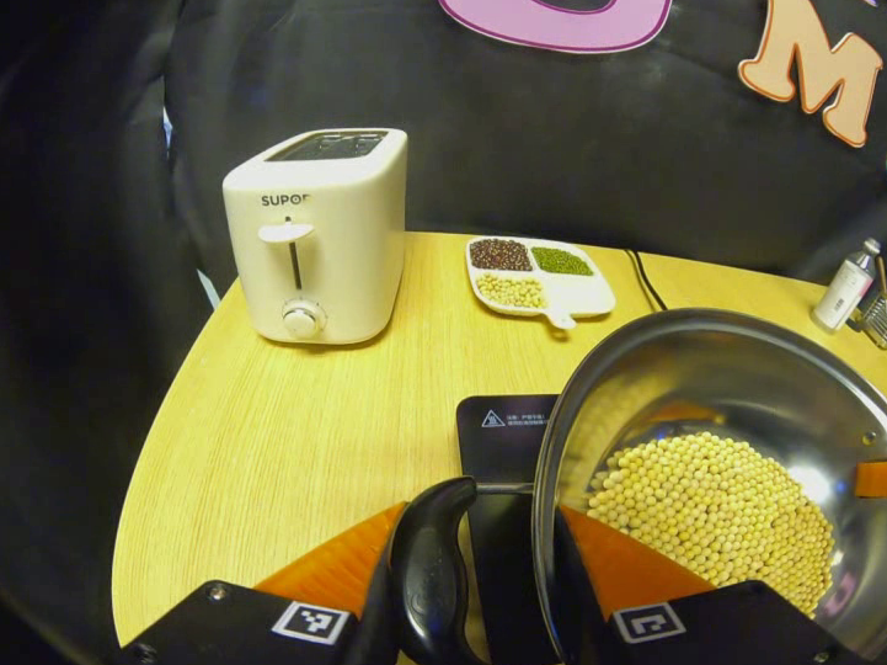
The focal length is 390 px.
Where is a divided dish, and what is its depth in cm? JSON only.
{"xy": [536, 276], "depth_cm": 41.6}
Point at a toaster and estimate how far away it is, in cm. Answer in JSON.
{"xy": [320, 234], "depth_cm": 23.3}
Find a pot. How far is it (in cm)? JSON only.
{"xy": [741, 389], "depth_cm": 20.8}
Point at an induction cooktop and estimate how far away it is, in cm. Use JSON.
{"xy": [507, 437], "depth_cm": 21.5}
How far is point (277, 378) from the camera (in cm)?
27.5
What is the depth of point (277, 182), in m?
0.206
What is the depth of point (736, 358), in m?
0.198
